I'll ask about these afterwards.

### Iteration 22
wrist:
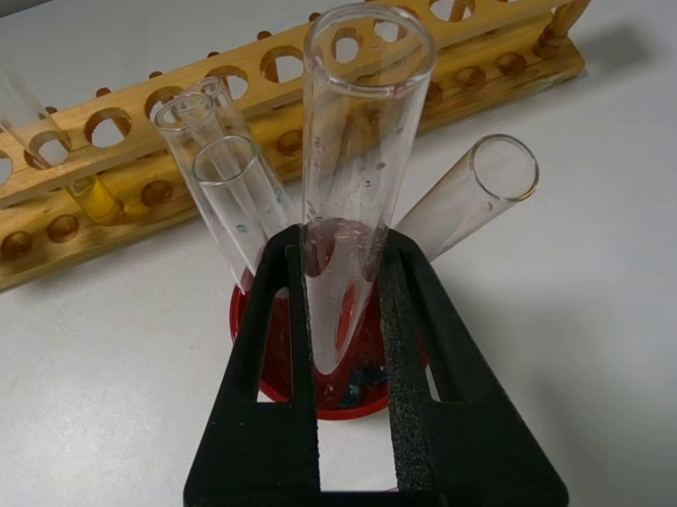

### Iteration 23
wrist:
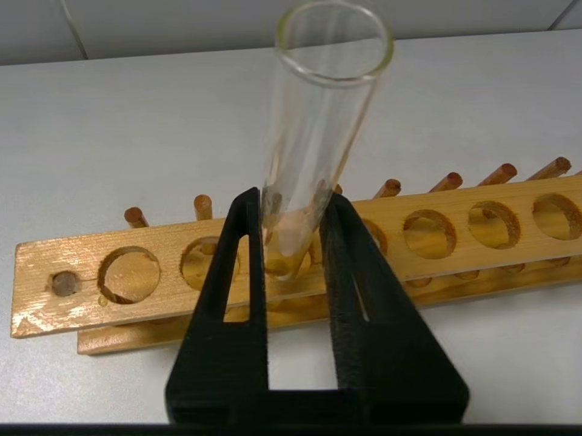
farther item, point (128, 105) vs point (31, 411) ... Point (128, 105).
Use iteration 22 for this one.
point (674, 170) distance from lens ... 32.7 cm.
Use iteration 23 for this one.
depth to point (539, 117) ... 32.2 cm.
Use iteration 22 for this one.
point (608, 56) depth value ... 35.7 cm.
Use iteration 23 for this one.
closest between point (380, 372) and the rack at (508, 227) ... Point (380, 372).
